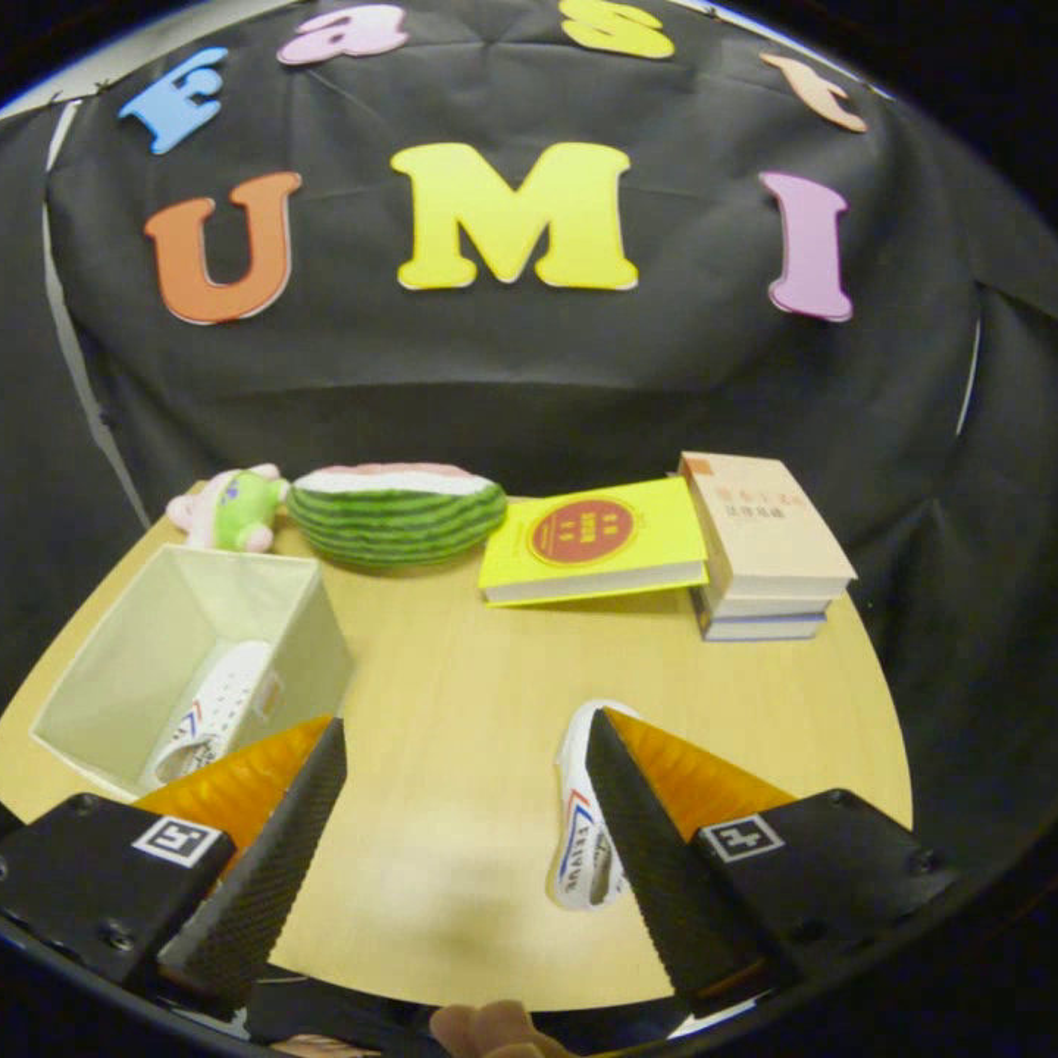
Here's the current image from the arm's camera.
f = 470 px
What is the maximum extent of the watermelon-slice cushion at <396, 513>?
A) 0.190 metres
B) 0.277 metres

B)

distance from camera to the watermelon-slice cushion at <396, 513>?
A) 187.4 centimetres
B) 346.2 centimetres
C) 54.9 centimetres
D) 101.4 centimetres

C)

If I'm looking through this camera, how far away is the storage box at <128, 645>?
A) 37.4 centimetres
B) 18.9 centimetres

A)

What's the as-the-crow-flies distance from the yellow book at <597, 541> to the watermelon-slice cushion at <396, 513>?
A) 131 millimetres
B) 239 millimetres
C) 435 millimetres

B)

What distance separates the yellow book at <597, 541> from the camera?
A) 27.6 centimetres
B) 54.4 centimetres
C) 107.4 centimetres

B)

